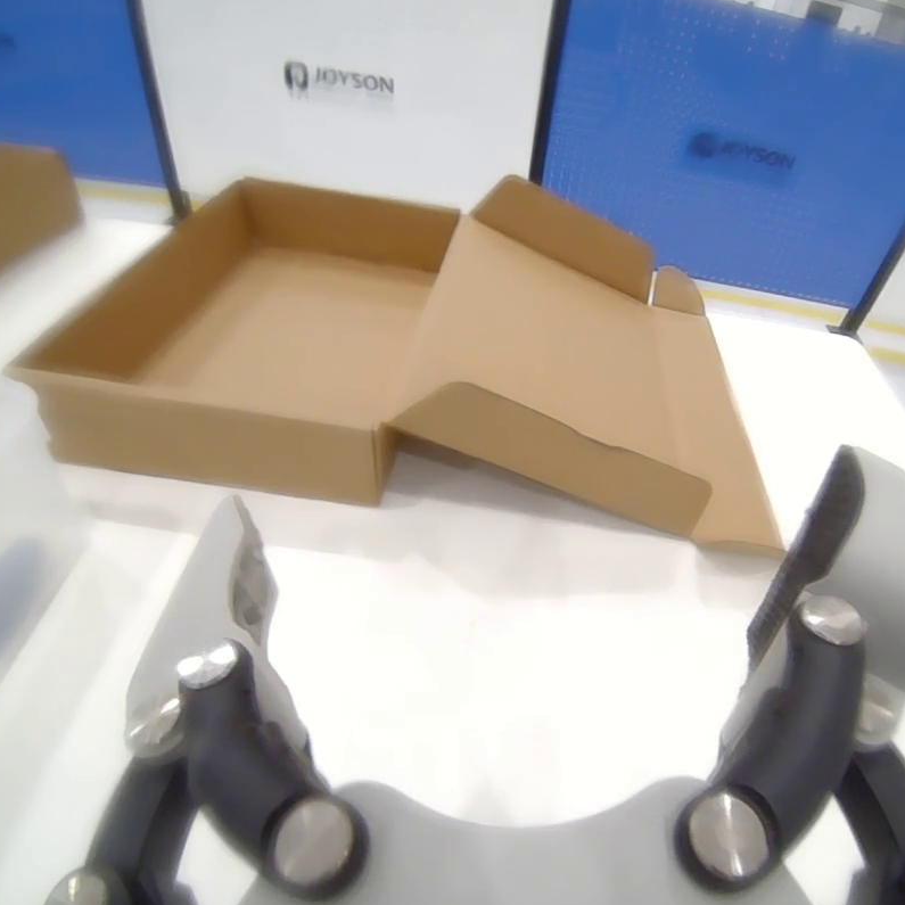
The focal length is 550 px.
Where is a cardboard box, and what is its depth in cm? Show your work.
Position in the image: (290, 330)
Endpoints: (97, 299), (724, 375)
Span in the image = sqrt((724 - 97)^2 + (375 - 299)^2) = 632 px
Real span: about 49.1 cm
Depth = focal length * real span / span in the image = 550 * 49.1 / 632 = 42.7 cm
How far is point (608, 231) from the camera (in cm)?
52.7
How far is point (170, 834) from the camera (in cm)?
7.5
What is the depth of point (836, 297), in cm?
243.0
